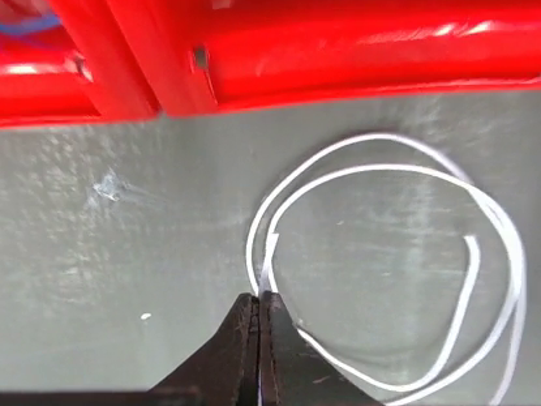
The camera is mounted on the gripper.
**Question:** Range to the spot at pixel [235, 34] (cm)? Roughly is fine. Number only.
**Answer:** 12

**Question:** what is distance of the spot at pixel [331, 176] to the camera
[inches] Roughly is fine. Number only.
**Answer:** 7

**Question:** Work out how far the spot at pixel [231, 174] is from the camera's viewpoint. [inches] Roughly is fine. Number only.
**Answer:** 7

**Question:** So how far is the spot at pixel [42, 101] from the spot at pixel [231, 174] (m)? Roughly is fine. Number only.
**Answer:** 0.07

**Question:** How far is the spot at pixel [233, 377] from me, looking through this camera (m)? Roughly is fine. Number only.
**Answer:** 0.08

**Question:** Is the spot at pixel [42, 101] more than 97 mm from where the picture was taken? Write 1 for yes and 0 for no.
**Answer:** 1

